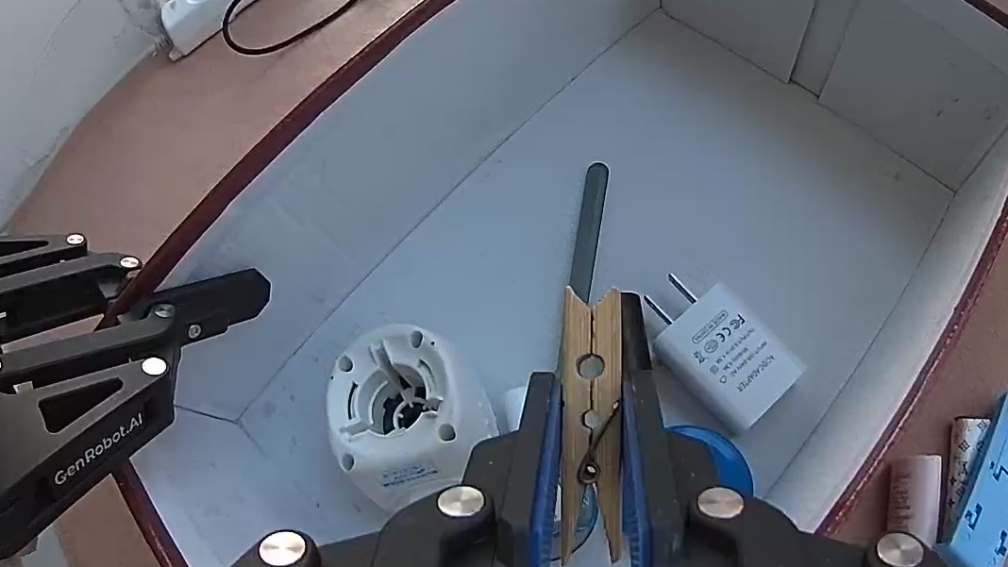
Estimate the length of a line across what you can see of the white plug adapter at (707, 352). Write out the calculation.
Actual size ≈ 3.6 cm
Edge pixels: (680, 381), (750, 310)
Size in the image = sqrt((750 - 680)^2 + (381 - 310)^2) = 100 px
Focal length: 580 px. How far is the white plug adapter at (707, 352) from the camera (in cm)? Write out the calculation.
Distance = focal length * actual size / size in the image = 580 * 3.6 / 100 = 20.9 cm
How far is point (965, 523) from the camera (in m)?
0.162
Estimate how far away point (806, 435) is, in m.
0.204
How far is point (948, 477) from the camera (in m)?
0.188
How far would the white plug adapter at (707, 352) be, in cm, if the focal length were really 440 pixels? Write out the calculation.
Distance = focal length * actual size / size in the image = 440 * 3.6 / 100 = 15.8 cm
